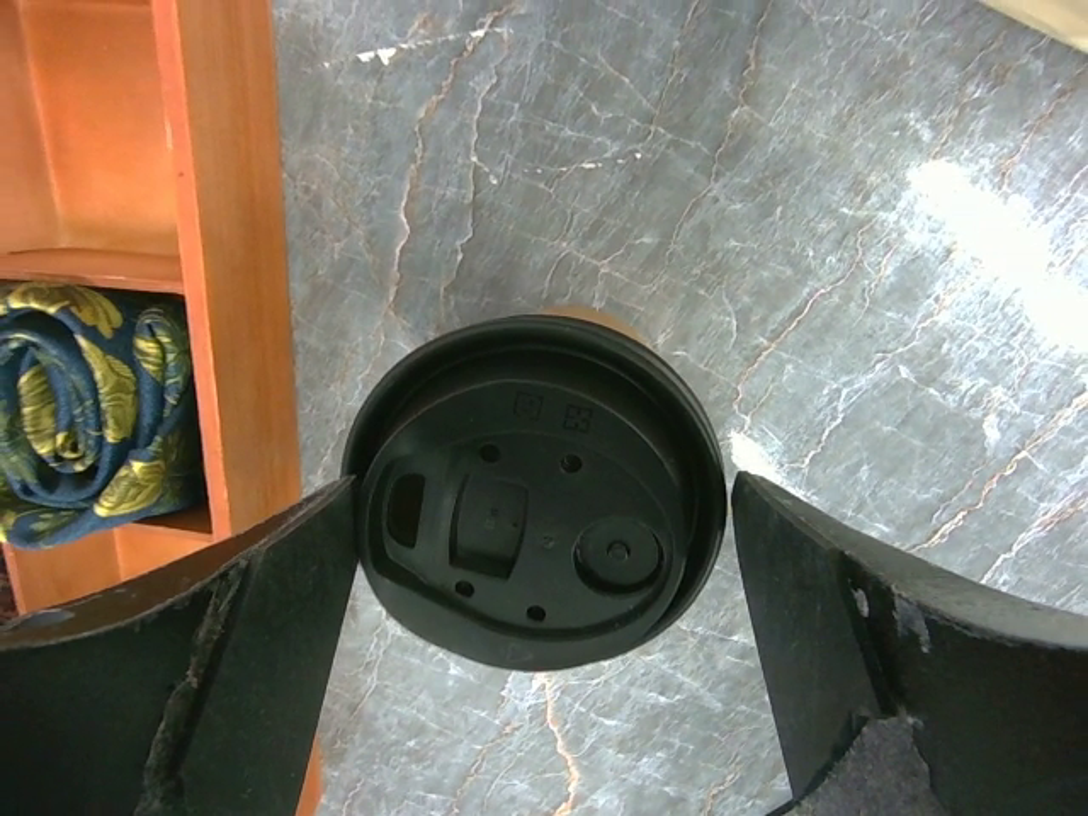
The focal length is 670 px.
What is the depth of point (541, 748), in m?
0.297
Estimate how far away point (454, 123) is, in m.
0.217
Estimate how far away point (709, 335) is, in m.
0.228
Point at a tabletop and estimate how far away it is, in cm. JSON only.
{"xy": [680, 204], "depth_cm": 21.5}
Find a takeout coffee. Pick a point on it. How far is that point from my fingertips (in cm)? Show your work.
Where the fingertips would meet: pixel (546, 494), depth ≈ 14.9 cm
Takeout coffee: pixel (531, 561), depth ≈ 13.9 cm
Forward = object depth − fingertip depth = 13.9 − 14.9 = -1.0 cm
Right of the fingertips ≈ -0.3 cm
Down from the fingertips ≈ 1.3 cm
Total distance = √(forward² + right² + down²) = √((-1.0)² + (-0.3)² + 1.3²) = 1.7 cm
